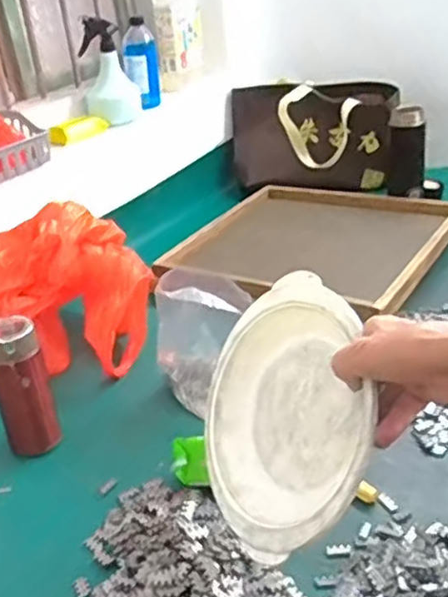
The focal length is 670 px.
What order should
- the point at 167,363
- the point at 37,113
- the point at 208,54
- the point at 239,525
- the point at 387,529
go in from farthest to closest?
the point at 208,54, the point at 37,113, the point at 167,363, the point at 387,529, the point at 239,525

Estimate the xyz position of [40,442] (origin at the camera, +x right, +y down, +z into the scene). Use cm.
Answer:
(-21.6, 16.9, 76.6)

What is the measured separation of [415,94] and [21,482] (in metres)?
1.441

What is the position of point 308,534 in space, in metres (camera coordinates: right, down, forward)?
(0.063, 0.180, 0.519)

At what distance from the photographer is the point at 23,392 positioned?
73.6 cm

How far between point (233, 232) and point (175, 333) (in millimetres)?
425

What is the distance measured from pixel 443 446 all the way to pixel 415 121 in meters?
0.601

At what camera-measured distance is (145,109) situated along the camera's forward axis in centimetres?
127.9

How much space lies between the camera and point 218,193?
58.29 inches

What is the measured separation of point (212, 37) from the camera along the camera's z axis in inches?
54.15

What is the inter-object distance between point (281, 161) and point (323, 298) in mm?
832

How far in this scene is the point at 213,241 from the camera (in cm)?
118.7

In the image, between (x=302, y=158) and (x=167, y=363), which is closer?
(x=167, y=363)

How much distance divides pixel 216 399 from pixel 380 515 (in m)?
0.191

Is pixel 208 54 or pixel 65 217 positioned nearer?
pixel 65 217

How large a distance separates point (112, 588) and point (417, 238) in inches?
28.29

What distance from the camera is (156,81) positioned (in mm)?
1296

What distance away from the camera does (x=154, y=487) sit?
70.8 cm

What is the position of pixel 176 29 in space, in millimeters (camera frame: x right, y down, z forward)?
(-96, -540, 1329)

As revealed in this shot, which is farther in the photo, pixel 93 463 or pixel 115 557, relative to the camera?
pixel 93 463

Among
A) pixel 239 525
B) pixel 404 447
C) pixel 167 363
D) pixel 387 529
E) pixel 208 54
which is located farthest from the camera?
pixel 208 54

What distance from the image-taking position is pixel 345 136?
51.03 inches

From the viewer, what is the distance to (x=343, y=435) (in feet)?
1.800
